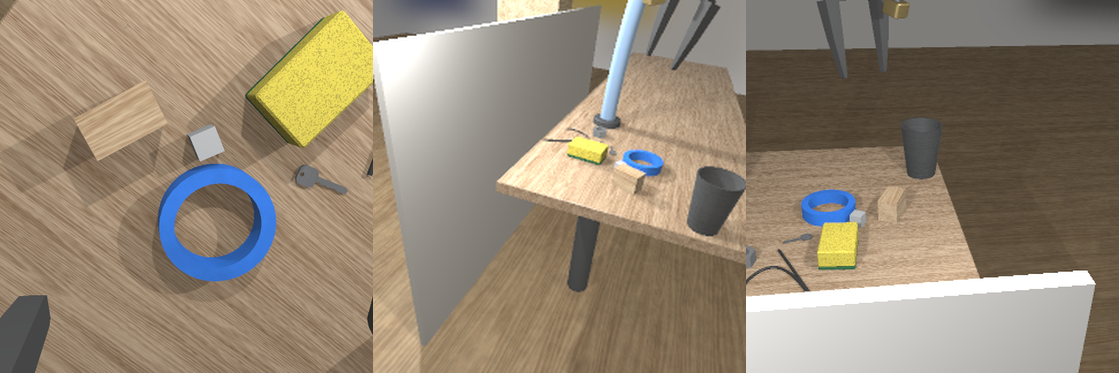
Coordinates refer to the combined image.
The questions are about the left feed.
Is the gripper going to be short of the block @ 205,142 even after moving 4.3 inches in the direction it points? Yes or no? yes
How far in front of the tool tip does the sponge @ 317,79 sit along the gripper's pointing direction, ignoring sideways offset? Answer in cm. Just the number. 25
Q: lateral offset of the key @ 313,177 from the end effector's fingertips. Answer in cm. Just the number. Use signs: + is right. 12
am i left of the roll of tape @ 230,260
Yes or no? yes
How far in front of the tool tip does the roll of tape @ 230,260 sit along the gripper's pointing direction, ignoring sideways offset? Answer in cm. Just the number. 23
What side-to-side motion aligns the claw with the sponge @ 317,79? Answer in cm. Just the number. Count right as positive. 11
